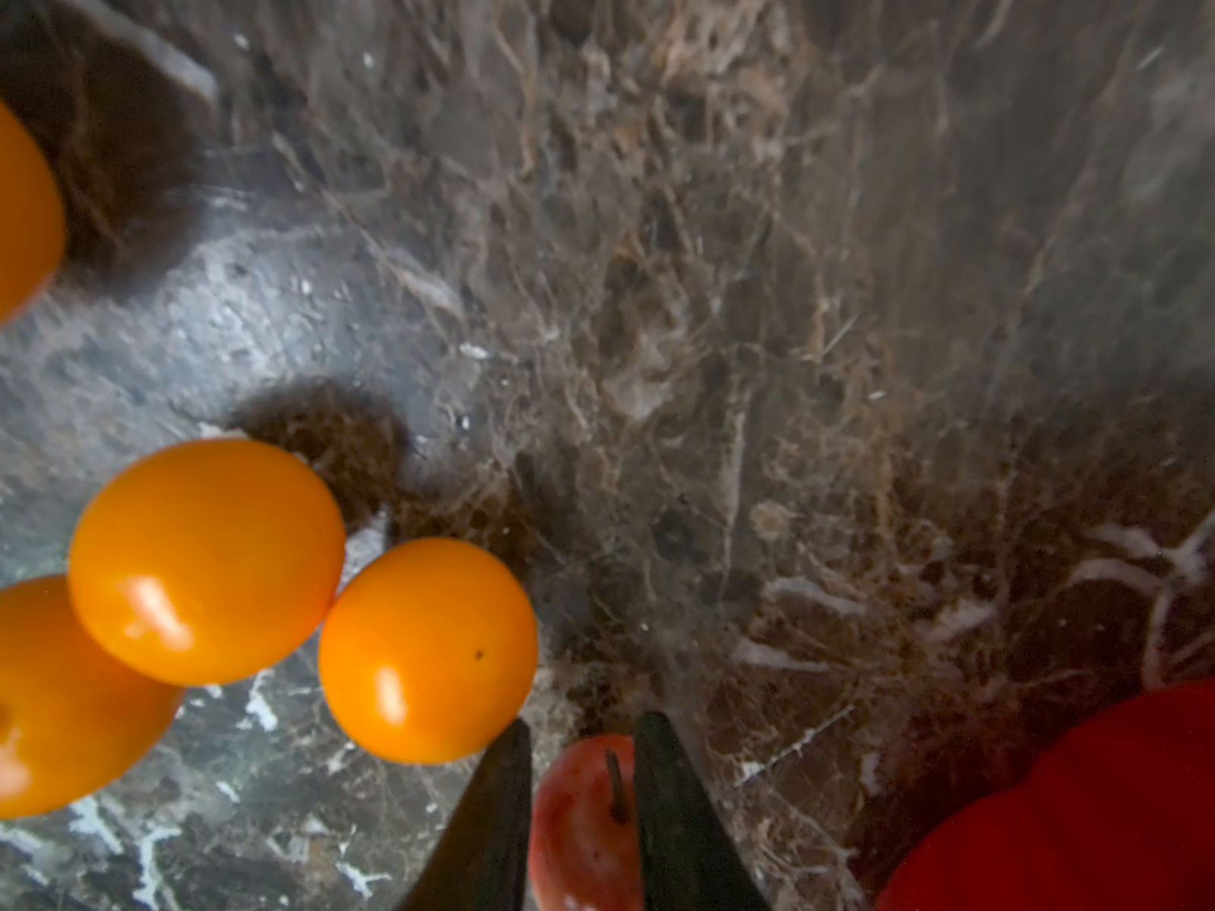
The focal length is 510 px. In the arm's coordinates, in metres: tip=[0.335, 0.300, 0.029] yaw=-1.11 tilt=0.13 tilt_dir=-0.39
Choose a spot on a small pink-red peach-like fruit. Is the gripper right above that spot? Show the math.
Small pink-red peach-like fruit: pixel (575, 820)
Going straight down, the gripper lands at: (576, 675)
Error right in the picture: about -0.002 m
Error up in the picture: about -0.008 m
Picture right, in the arm's axes = (cos(yaw), sin(yaw)) = (cos(-1.11), sin(-1.11)) = (0.445, -0.896)
Picture up, in the arm's axes = (-sin(yaw), cos(yaw)) = (0.896, 0.445)
Move = error right * picture right + error up * picture up = -0.002 * (0.445, -0.896) + (-0.008) * (0.896, 0.445) = (-0.008, -0.002) m
New position = tip + move = (0.335, 0.300) + (-0.008, -0.002) = (0.327, 0.298) m
Length of the move = sqrt((-0.008)^2 + (-0.002)^2) = 0.008 m
Lined up (within 0.02 m)? 0.008 < 0.02, so yes
